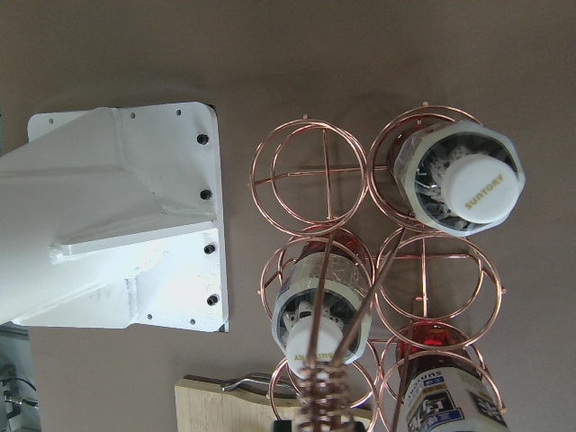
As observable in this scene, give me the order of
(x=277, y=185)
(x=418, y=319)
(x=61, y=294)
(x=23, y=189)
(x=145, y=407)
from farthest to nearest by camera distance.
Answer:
(x=145, y=407)
(x=277, y=185)
(x=418, y=319)
(x=61, y=294)
(x=23, y=189)

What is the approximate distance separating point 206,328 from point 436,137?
1.174ft

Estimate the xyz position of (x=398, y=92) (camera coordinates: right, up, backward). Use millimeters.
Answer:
(103, 119, -393)

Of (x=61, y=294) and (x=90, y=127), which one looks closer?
(x=61, y=294)

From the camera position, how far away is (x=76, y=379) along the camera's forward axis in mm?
585

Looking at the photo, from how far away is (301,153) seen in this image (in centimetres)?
43.2

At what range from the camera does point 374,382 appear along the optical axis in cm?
44.4

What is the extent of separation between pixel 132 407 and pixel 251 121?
411mm

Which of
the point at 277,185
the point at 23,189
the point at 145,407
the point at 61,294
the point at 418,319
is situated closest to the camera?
the point at 23,189

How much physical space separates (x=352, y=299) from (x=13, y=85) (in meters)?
0.524

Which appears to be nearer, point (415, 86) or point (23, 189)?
point (23, 189)

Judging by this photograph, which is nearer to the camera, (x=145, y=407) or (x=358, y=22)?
(x=358, y=22)

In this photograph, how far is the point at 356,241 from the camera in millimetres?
419

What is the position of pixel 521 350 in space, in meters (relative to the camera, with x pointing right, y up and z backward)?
(0.221, -0.126, -0.397)

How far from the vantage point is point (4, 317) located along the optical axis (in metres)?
0.331

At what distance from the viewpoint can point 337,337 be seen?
23.8cm

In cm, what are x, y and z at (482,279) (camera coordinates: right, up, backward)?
(18.4, -5.8, -39.7)

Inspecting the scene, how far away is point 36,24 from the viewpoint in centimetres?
50.9

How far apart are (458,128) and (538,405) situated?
0.319 meters

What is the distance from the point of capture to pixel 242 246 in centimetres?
47.1

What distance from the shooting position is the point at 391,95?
0.396 m

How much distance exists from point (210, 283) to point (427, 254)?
0.239 meters

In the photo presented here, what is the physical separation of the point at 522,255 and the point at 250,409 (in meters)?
0.334
